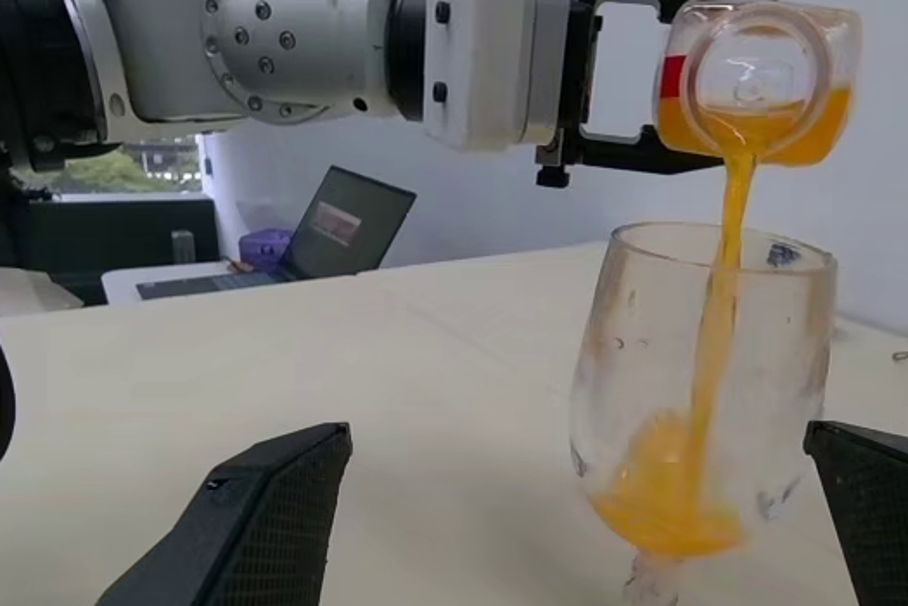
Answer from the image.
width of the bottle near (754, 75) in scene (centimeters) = 5.4
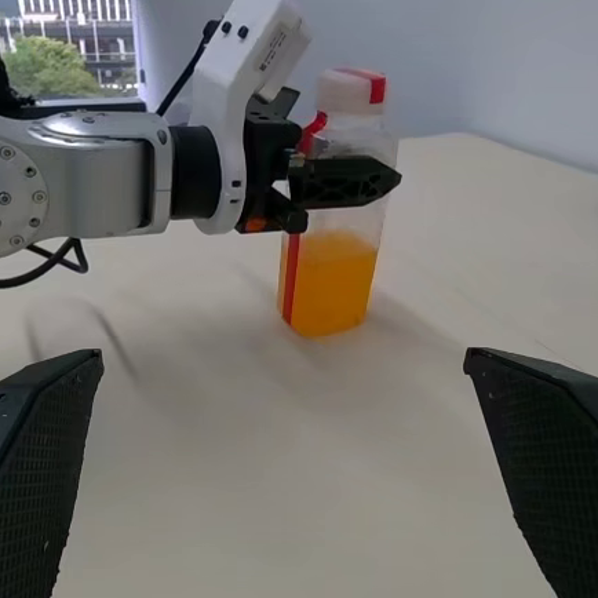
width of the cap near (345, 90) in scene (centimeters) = 2.3
